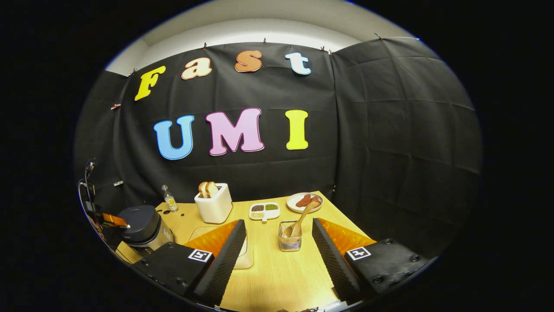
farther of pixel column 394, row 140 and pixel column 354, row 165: pixel column 354, row 165
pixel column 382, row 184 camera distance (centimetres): 73.4
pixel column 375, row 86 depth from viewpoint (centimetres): 67.7
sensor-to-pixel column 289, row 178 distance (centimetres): 100.7
